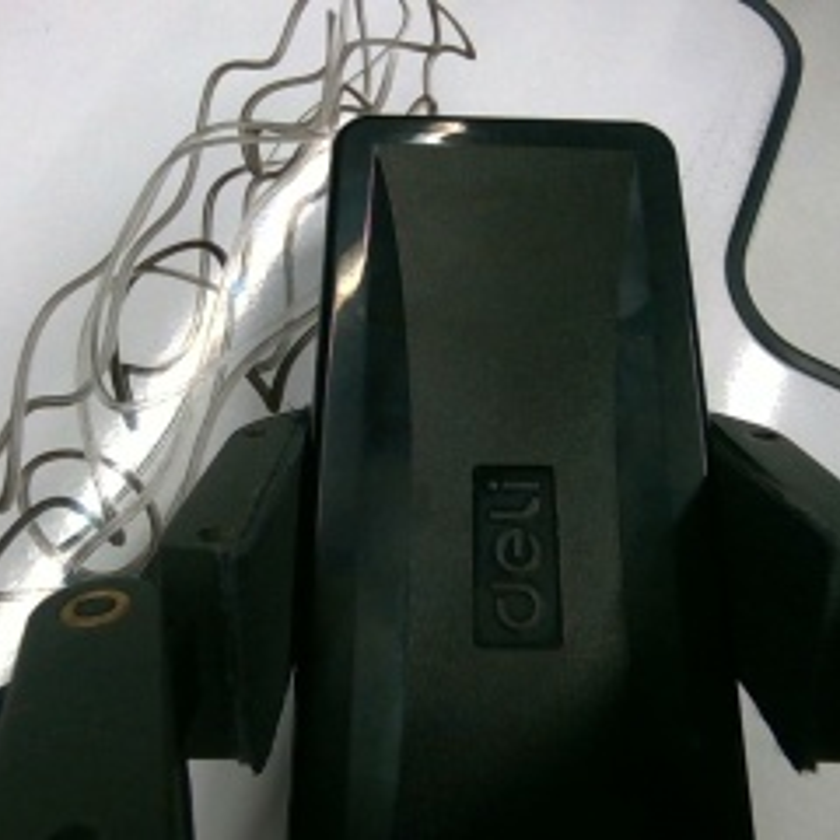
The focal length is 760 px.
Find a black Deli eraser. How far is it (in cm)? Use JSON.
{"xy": [505, 456], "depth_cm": 8.0}
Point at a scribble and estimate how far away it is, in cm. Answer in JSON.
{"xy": [166, 316], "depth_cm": 12.4}
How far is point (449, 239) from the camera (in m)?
0.089
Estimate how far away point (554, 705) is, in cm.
7.2
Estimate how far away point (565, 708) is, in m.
0.072
